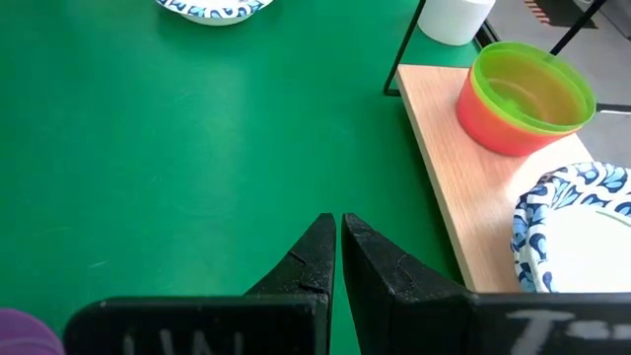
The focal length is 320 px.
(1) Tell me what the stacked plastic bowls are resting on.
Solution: The stacked plastic bowls are resting on a light wooden shelf.
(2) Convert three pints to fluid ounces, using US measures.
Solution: 48 fluid ounces
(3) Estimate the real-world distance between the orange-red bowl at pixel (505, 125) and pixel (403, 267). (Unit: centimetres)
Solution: approx. 28.4 cm
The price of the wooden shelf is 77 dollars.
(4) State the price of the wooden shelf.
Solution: The wooden shelf costs 77 dollars.
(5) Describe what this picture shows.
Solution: A black two-fingered gripper is over a green surface, with stacked green and orange-red bowls and a blue-patterned plate on a wooden shelf to the right, and another patterned dish at the top.
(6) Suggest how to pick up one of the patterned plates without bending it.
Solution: Grip the rim gently and keep it level.
